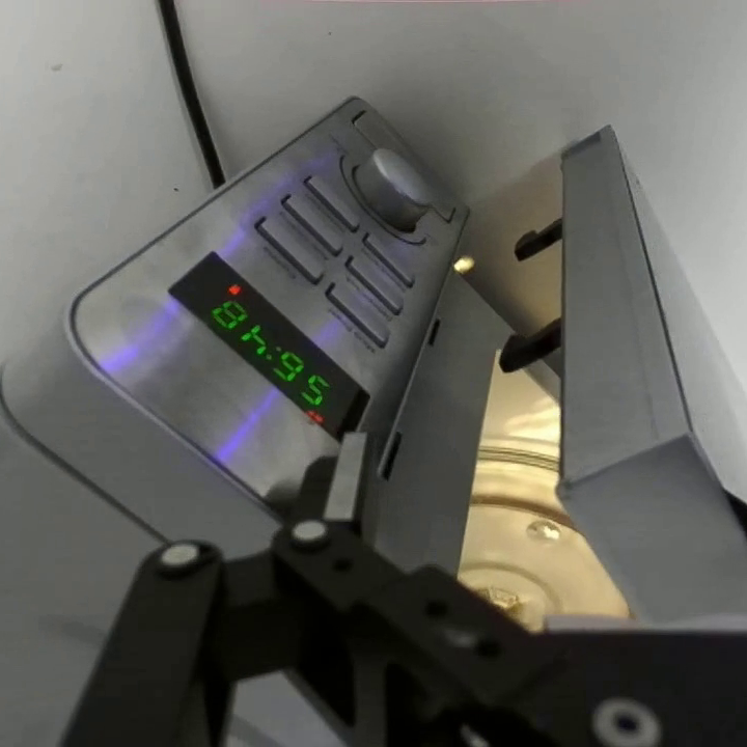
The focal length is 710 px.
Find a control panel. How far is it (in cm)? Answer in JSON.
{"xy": [271, 310], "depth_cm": 18.1}
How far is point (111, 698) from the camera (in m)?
0.080
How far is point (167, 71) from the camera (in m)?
0.355
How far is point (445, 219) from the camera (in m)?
0.317
